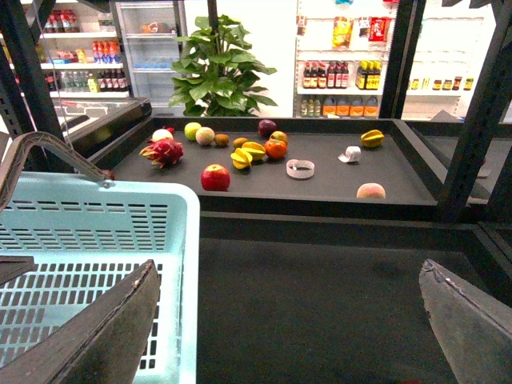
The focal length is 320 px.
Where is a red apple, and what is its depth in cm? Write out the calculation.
Pixel: (214, 177)
Edge pixels: (200, 178), (230, 178)
Span in the image = 230 − 200 = 30 px
Real span ≈ 9.2 cm
Depth = focal length × real span ÷ span in the image = 320 × 9.2 ÷ 30 = 98.1 cm
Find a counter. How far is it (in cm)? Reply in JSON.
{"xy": [400, 172], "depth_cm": 111.1}
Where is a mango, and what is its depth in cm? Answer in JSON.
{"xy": [192, 130], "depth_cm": 136.0}
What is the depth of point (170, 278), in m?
0.520
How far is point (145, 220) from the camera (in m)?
0.469
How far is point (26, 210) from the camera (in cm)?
43.9
